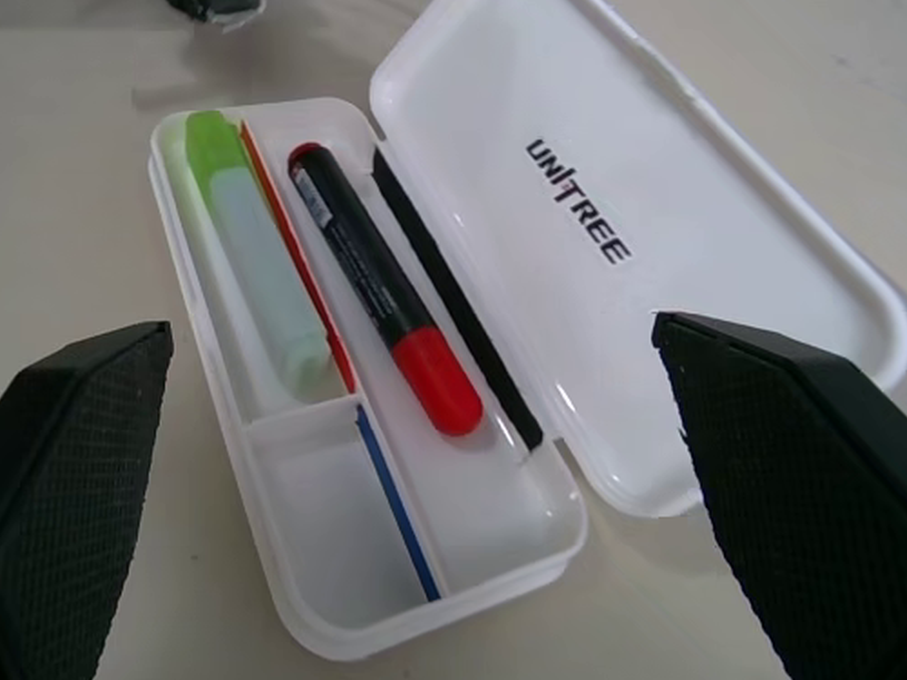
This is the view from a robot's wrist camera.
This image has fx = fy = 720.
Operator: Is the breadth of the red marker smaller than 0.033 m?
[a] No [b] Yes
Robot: [b]
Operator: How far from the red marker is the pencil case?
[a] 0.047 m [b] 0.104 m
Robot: [b]
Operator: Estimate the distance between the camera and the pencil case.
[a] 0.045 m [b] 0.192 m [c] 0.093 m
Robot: [b]
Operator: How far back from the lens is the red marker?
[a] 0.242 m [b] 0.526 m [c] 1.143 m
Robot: [a]
